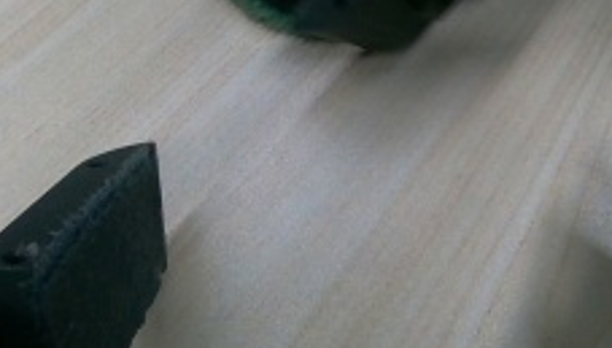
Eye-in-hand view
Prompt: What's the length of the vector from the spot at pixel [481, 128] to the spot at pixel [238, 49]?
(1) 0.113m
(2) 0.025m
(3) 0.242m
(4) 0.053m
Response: 4

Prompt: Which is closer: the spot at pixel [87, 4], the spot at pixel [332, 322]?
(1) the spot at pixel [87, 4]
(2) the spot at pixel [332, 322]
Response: 2

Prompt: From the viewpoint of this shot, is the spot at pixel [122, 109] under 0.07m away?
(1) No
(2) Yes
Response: 1

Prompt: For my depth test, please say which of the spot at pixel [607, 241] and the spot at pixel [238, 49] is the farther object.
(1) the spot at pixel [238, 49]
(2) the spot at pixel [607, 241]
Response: 1

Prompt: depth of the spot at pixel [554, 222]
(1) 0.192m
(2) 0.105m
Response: 2

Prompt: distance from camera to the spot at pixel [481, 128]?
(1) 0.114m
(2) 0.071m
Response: 1

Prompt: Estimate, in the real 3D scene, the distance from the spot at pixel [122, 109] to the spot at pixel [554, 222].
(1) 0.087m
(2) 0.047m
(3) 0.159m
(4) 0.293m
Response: 1

